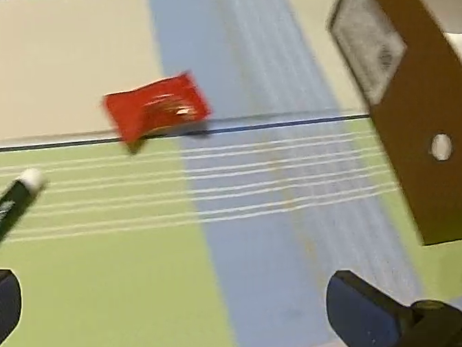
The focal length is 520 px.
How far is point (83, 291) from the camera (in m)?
0.299
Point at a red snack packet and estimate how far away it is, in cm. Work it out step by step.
Pixel: (168, 103)
Edges: (114, 122), (199, 91)
Apparent size = sqrt((199 - 114)^2 + (122 - 91)^2) = 90 px
Actual size: about 6.6 cm
Depth = focal length * actual size / apparent size = 520 * 6.6 / 90 = 38.1 cm
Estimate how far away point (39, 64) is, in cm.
40.4
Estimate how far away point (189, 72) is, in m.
0.419
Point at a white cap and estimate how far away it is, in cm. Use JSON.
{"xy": [34, 177], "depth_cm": 33.1}
